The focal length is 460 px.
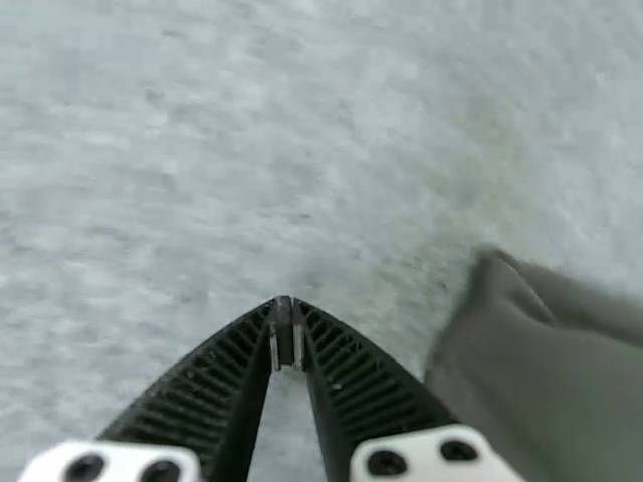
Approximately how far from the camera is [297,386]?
0.438 feet

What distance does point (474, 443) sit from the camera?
0.075 metres

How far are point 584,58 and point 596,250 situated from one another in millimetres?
64

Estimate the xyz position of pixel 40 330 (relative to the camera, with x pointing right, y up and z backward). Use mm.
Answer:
(-74, -26, -125)

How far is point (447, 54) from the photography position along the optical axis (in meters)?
0.144

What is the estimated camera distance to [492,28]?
14.7 cm

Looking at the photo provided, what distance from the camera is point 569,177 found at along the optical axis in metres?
0.151

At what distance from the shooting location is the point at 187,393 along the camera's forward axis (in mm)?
90

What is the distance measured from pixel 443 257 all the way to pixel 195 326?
7.8 cm

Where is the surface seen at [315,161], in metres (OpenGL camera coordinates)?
(0.002, 0.022, -0.136)

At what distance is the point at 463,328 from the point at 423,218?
0.117ft

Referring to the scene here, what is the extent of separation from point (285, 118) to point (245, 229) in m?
0.035

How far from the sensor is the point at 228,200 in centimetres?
13.3

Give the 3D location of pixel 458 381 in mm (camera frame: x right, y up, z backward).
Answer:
(44, -44, -137)

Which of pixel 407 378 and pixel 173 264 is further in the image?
pixel 173 264

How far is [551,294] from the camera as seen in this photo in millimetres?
147

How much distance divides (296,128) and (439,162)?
46 mm

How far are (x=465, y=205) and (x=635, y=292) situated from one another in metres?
0.069

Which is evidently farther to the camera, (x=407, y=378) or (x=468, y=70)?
(x=468, y=70)

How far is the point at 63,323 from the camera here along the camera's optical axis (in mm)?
126
